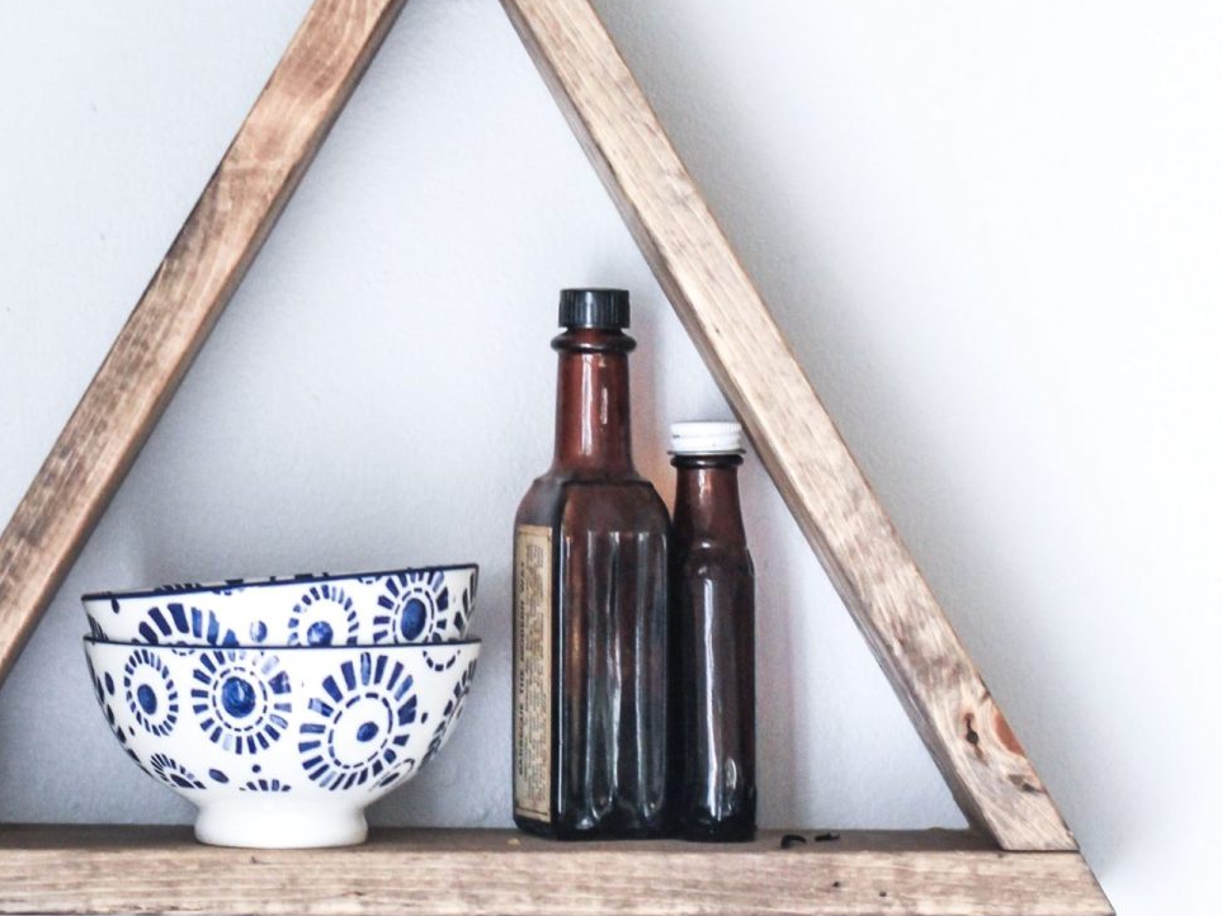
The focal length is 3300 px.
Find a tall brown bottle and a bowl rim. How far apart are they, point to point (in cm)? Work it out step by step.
Tall brown bottle: pixel (591, 604), depth: about 104.0 cm
Bowl rim: pixel (278, 581), depth: about 101.7 cm
Offset across the image: about 9.9 cm
Depth offset = 104.0 - 101.7 = 2.3 cm
Total distance = sqrt(offset across the image^2 + depth offset^2) = sqrt(9.9^2 + 2.3^2) = 10.2 cm
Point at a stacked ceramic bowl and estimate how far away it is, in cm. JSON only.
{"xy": [288, 694], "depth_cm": 100.4}
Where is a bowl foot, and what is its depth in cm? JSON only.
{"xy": [278, 822], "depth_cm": 102.4}
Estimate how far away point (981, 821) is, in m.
1.031
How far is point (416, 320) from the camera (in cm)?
113.0
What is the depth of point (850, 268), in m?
1.128
